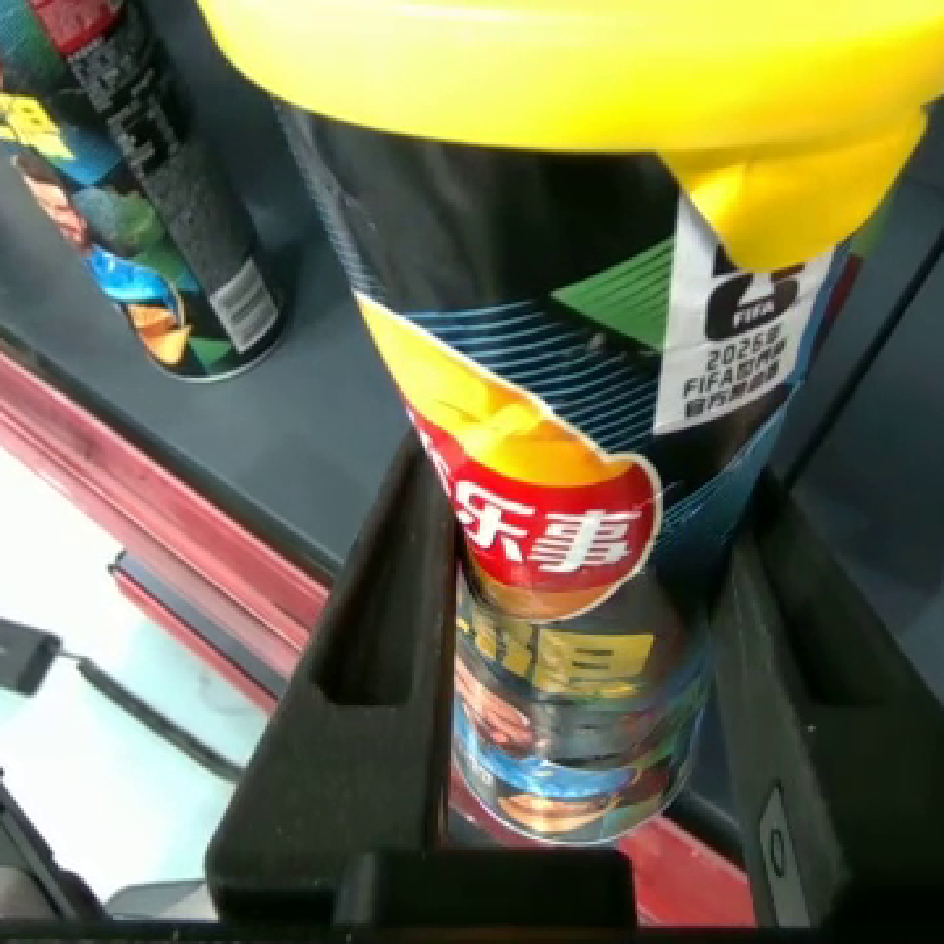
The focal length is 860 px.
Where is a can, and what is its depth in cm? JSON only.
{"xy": [53, 64], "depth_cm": 23.0}
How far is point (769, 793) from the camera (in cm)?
8.7
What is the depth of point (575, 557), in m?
0.091
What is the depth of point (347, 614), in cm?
9.1
